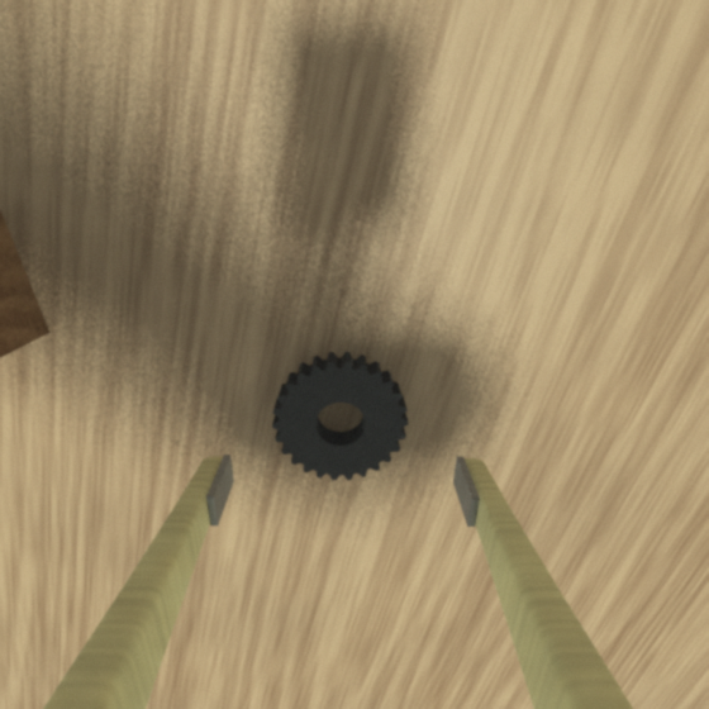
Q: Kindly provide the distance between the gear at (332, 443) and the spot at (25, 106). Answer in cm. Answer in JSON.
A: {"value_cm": 12.0}
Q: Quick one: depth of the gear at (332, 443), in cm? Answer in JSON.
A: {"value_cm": 13.7}
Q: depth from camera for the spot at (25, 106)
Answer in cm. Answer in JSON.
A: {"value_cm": 10.8}
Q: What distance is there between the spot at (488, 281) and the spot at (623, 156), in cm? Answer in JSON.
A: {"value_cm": 4.7}
